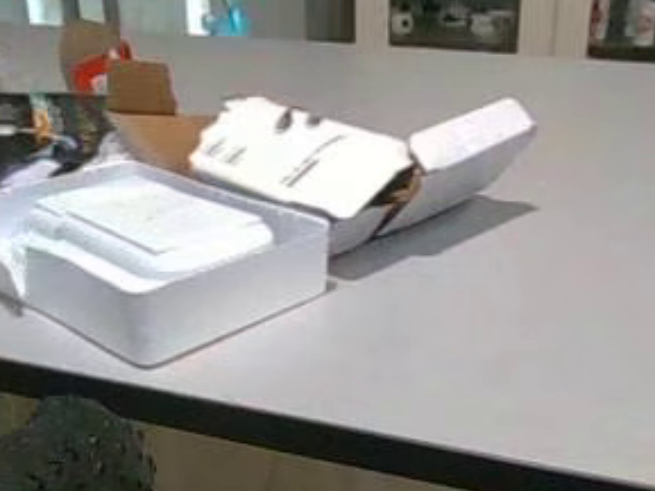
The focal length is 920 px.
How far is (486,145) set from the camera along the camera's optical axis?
0.469 m

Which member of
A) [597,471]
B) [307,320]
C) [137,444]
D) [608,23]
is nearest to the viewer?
[137,444]

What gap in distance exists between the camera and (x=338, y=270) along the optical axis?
43.4 centimetres

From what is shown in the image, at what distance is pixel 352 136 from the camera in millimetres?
448

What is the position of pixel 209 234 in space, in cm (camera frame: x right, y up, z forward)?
(-5.0, 0.4, 39.3)

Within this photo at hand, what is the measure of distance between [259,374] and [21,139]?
0.246 m

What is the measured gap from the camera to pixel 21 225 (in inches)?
16.74

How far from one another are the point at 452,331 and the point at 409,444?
0.082 m

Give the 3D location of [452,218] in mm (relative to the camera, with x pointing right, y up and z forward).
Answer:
(66, 14, 491)

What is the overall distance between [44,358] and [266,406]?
9.4 cm

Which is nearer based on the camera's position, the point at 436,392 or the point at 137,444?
the point at 137,444

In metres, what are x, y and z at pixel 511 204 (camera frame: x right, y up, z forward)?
(0.100, 0.022, 0.506)

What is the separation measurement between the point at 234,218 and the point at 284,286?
43mm

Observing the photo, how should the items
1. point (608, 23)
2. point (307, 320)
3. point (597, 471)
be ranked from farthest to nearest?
point (608, 23)
point (307, 320)
point (597, 471)

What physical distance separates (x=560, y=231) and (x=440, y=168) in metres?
0.074

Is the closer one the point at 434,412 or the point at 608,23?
the point at 434,412

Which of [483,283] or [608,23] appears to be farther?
[608,23]

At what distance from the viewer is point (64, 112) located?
54.3 cm

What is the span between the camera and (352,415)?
1.049 ft

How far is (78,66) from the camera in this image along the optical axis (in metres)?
0.633

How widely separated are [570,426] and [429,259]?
0.150m

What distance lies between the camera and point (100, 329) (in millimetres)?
357

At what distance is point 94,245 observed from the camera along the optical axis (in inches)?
15.06
